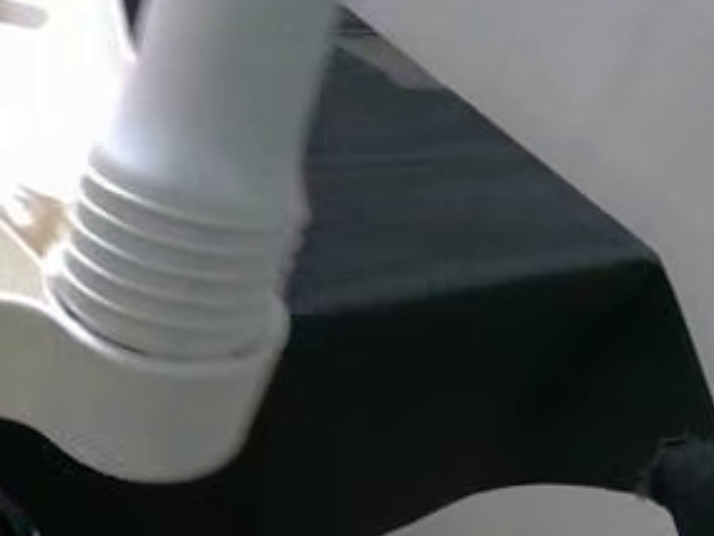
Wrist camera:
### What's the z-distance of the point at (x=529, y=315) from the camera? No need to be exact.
14 in

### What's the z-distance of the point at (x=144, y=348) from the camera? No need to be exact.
8 in

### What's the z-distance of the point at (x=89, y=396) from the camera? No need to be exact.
8 in

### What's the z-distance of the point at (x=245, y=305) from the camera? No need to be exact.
8 in

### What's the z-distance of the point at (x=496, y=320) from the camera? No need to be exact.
14 in

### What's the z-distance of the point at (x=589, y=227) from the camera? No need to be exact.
16 in

